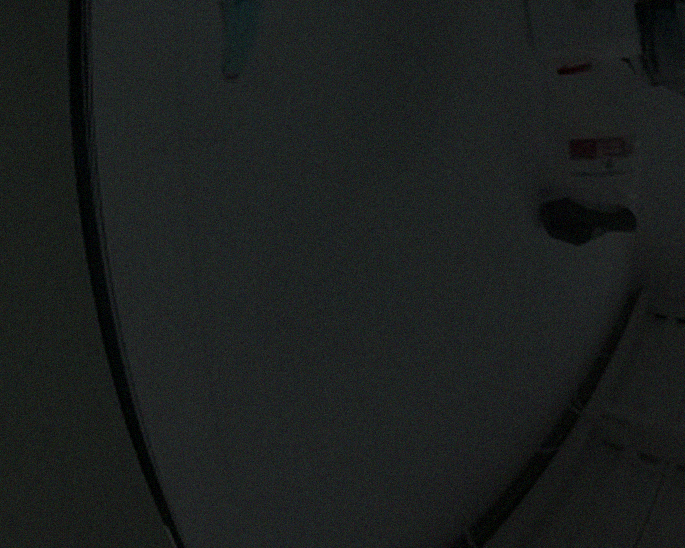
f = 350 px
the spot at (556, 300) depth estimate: 129.4 cm
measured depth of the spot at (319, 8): 39.4 cm
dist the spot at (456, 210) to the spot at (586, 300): 137.7 cm
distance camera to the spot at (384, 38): 48.2 cm
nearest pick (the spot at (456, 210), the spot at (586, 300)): the spot at (456, 210)
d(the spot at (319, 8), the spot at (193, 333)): 47.6 cm
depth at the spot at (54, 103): 33.0 cm
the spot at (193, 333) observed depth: 43.0 cm
